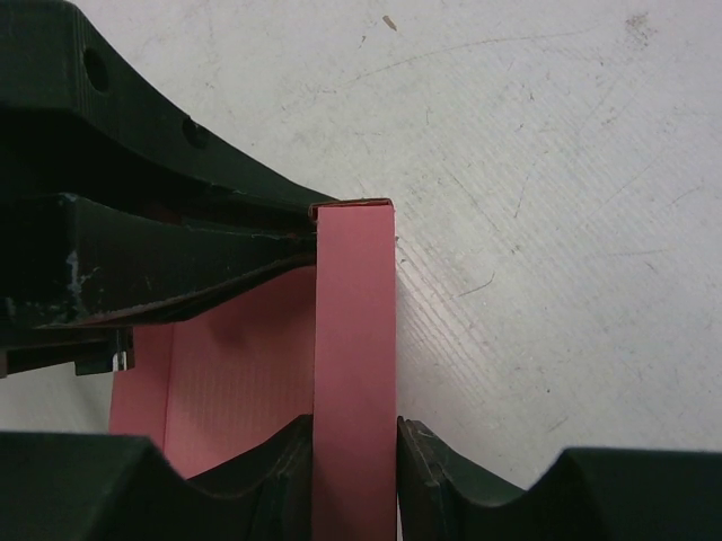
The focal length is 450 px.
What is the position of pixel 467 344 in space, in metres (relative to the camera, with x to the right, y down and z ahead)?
(0.049, 0.034, 0.199)

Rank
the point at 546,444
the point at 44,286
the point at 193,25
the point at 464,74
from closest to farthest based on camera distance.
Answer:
1. the point at 44,286
2. the point at 546,444
3. the point at 464,74
4. the point at 193,25

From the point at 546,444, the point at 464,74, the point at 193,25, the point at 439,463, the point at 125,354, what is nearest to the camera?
the point at 439,463

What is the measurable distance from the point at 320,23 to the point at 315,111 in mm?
57

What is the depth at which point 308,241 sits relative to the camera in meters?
0.15

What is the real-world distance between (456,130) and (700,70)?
0.12 m

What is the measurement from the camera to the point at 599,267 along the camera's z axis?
0.650 feet

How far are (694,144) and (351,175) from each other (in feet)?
0.53

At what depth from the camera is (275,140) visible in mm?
238

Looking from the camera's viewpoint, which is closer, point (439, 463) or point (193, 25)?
point (439, 463)

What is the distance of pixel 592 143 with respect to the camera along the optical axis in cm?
21.2

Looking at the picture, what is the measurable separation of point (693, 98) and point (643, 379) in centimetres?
13.6

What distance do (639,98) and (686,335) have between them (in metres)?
0.12

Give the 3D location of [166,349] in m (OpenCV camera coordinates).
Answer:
(-0.087, 0.037, 0.200)

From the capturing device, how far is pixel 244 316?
20.9 cm

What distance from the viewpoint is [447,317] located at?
20.3 centimetres

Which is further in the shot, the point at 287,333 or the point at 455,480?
the point at 287,333

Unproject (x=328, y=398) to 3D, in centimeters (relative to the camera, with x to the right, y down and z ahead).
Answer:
(-0.9, 3.7, 12.7)

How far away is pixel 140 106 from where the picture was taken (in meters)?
0.10

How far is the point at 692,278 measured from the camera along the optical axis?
191 millimetres

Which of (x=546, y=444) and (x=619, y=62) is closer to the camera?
(x=546, y=444)

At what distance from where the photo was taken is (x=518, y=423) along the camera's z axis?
7.41 inches

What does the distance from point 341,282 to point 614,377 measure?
0.13 metres
